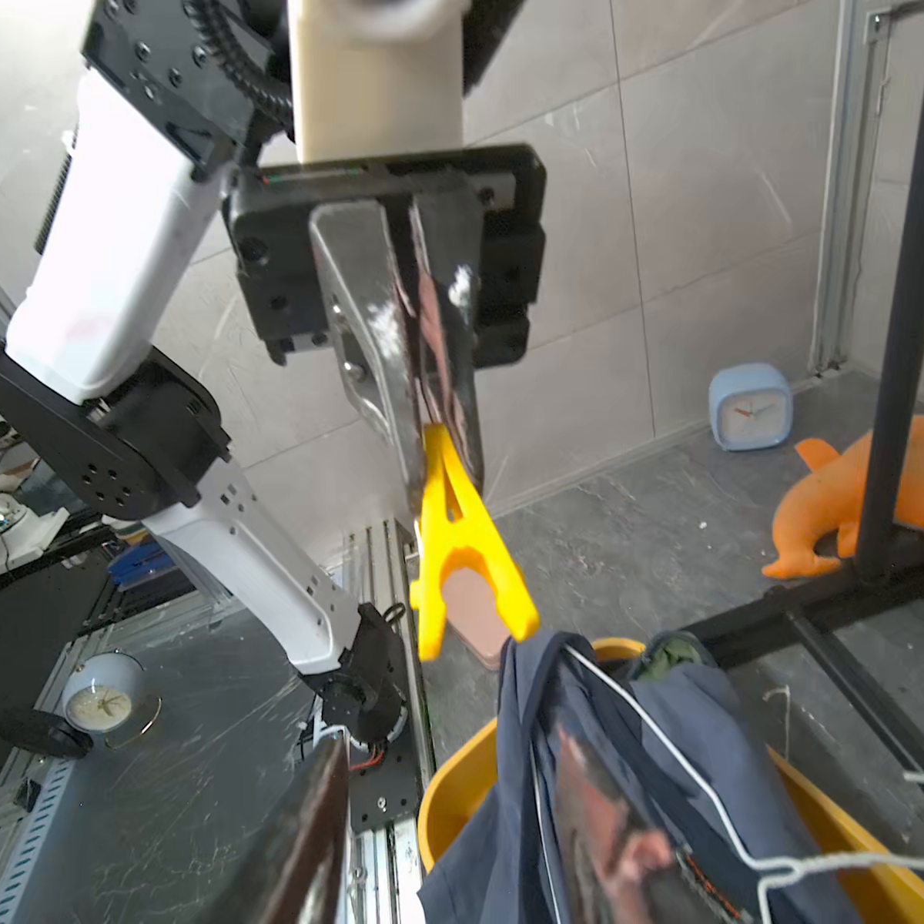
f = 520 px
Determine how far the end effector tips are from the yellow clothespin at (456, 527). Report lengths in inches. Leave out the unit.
1.7
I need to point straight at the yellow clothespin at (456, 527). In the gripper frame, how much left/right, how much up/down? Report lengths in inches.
left 0.1, then up 0.9
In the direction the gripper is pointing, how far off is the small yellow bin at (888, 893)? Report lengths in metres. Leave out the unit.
0.110
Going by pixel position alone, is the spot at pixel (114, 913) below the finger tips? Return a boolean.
True
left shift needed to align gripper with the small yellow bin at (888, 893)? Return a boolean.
False
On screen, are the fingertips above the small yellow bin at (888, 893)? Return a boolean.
True
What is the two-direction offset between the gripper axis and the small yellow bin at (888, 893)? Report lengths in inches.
right 10.1, then down 10.5
